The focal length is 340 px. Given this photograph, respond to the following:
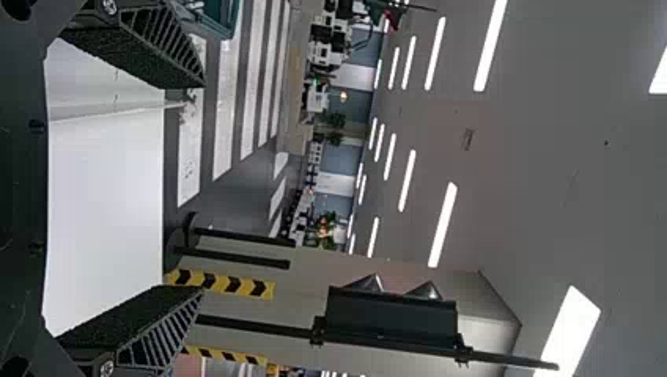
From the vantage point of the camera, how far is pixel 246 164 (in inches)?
177.41

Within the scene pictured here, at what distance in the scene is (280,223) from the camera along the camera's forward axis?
967.6 centimetres

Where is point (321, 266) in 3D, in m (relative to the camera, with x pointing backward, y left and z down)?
(-3.027, 0.106, 0.705)

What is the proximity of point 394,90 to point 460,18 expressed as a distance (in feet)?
15.491

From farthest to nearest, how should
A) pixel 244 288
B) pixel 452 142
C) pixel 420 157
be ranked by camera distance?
1. pixel 420 157
2. pixel 452 142
3. pixel 244 288

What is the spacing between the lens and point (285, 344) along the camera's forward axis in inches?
104.55

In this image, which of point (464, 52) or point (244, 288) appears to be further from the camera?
point (464, 52)

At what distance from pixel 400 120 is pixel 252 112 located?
4.938 meters

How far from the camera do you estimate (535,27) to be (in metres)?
3.001

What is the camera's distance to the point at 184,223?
275.4 centimetres

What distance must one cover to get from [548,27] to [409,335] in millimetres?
2732

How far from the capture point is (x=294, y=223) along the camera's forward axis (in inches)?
397.53

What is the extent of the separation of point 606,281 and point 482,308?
99.7cm

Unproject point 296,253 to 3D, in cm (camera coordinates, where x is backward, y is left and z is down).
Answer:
(-318.9, 34.6, 62.5)

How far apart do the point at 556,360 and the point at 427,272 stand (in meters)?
1.210

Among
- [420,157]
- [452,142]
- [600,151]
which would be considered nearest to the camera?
[600,151]

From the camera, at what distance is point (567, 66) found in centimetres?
250.5

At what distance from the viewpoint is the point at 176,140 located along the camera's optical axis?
2370 mm

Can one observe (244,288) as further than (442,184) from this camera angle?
No

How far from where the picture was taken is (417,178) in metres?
6.056

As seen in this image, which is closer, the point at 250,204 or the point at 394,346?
the point at 394,346

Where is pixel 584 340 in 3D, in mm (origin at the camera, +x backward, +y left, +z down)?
(-1960, -1455, 892)

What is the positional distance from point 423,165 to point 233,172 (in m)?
3.280
